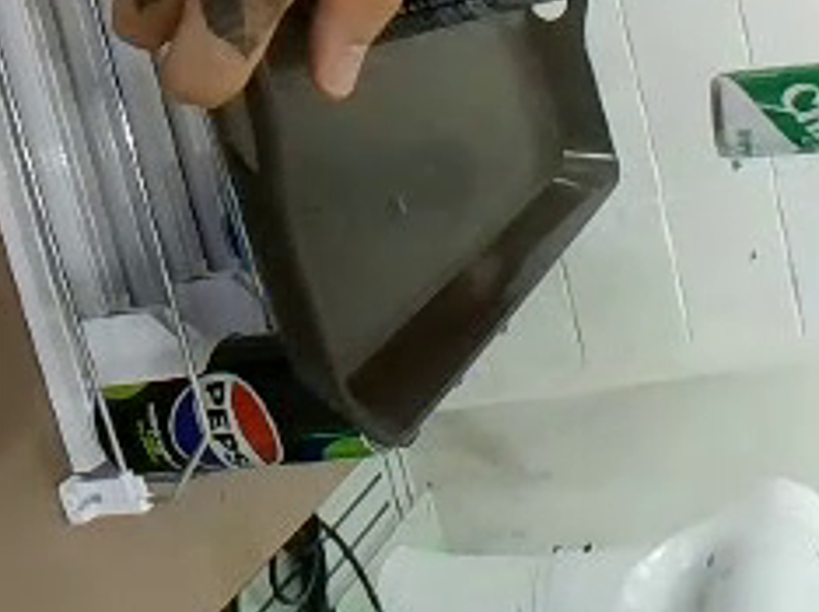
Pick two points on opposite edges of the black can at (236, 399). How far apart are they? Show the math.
Actual size: about 5.1 cm
Endpoints: (232, 341), (242, 466)
Size in the image = sqrt((242 - 232)^2 + (466 - 341)^2) = 125 px
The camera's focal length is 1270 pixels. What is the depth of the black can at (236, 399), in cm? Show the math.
Distance = focal length * actual size / size in the image = 1270 * 5.1 / 125 = 51.8 cm
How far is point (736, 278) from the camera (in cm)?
205.3
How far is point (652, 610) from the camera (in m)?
0.998
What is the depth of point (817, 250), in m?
1.991
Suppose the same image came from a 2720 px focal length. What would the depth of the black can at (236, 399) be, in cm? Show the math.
Distance = focal length * actual size / size in the image = 2720 * 5.1 / 125 = 111.0 cm
